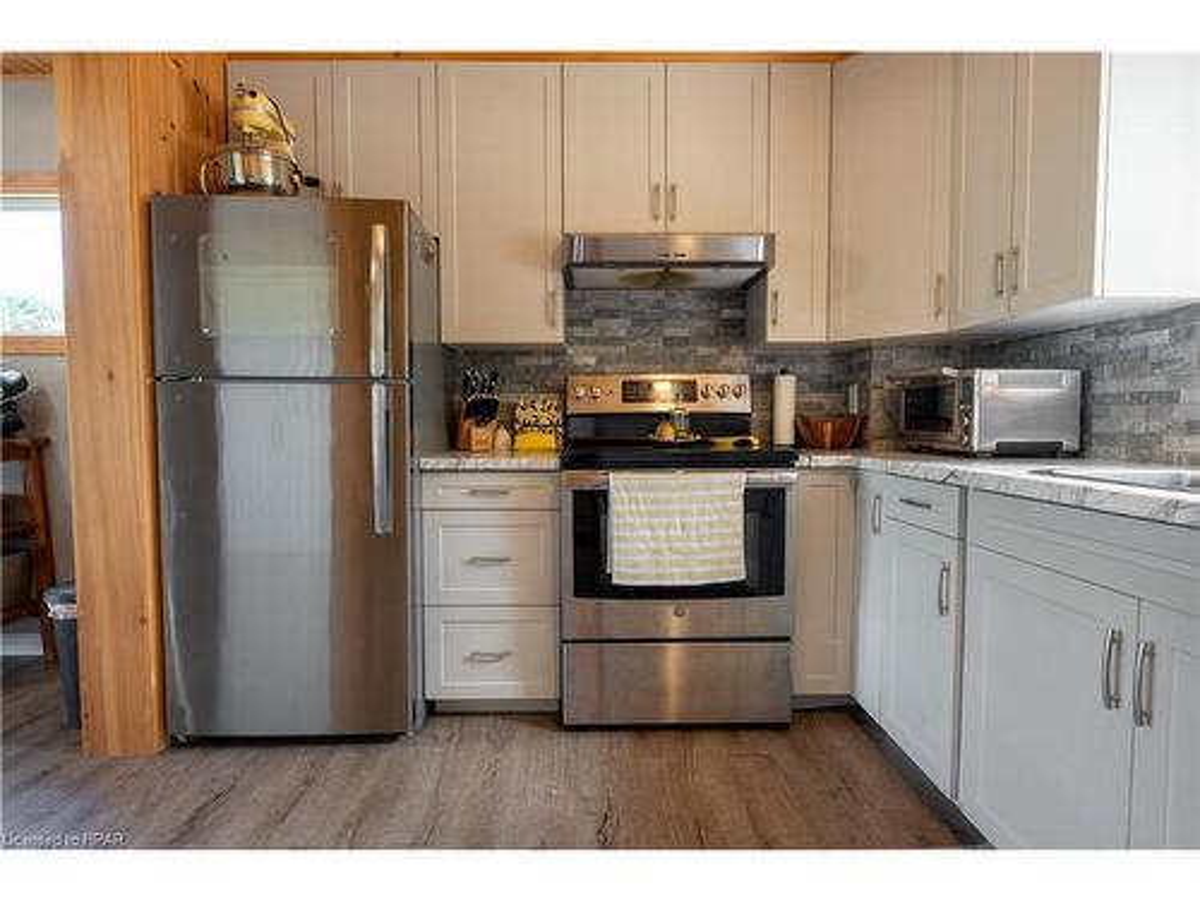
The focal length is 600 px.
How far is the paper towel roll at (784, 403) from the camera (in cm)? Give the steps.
Endpoints: (785, 370), (782, 447)
Physical size: about 31.2 cm
Apparent size = sqrt((785 - 782)^2 + (447 - 370)^2) = 77 px
Depth = focal length * physical size / apparent size = 600 * 31.2 / 77 = 243.1 cm
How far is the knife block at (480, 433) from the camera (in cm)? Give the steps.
Endpoints: (456, 431), (497, 431)
Physical size: about 15.9 cm
Apparent size = 497 - 456 = 41 px
Depth = focal length * physical size / apparent size = 600 * 15.9 / 41 = 232.7 cm
